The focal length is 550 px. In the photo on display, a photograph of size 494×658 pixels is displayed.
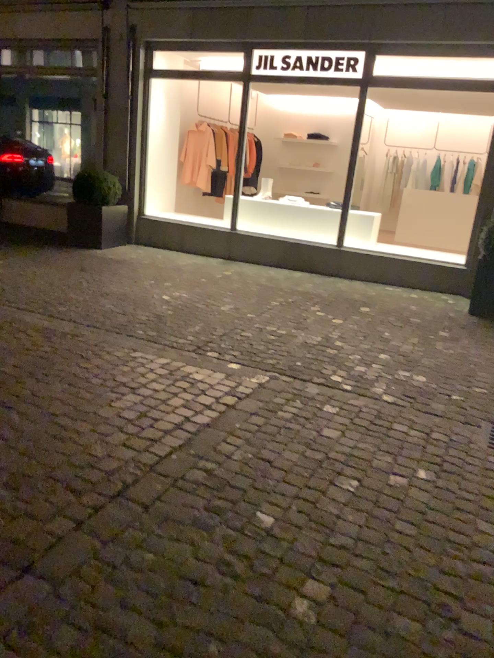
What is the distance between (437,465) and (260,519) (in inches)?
41.5

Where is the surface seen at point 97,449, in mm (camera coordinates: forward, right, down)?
(2584, -696, 602)

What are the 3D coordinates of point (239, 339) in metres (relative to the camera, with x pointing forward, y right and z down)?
(4.39, -0.05, 0.14)

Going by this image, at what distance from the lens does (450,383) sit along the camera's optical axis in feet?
12.6

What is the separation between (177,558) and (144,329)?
2.68 metres

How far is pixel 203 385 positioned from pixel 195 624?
184cm

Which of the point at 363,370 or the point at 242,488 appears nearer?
the point at 242,488

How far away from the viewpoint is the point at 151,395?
10.5ft

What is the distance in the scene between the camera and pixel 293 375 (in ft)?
12.3

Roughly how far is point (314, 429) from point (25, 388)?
1.66 meters

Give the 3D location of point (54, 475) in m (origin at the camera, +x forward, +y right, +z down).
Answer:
(2.36, -0.82, 0.66)

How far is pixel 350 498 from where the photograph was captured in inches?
93.2

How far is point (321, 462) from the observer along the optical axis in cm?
265

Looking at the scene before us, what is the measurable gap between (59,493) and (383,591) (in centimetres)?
130

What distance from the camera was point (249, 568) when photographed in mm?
1914

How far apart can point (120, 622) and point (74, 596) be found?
0.61ft

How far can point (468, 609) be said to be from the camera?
1799mm

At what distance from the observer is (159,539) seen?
2016mm

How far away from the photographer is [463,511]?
2.35 m
